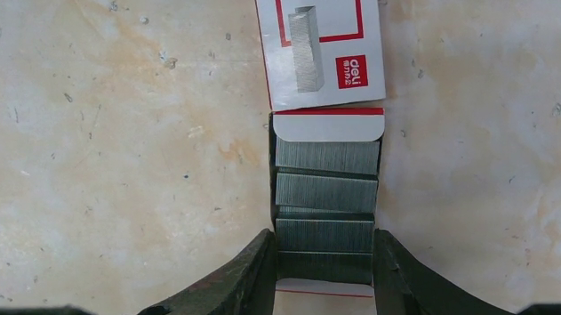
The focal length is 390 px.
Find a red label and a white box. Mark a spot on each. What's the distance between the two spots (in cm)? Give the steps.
Red label: pixel (350, 65), depth ≈ 12.6 cm
White box: pixel (316, 3), depth ≈ 12.0 cm
Offset across the image ≈ 2.1 cm
Depth offset = 12.6 - 12.0 = 0.6 cm
Distance = sqrt(offset across the image^2 + depth offset^2) = sqrt(2.1^2 + 0.6^2) = 2.2 cm
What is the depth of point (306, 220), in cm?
13.5
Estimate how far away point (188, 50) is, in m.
0.13
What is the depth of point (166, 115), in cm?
13.8
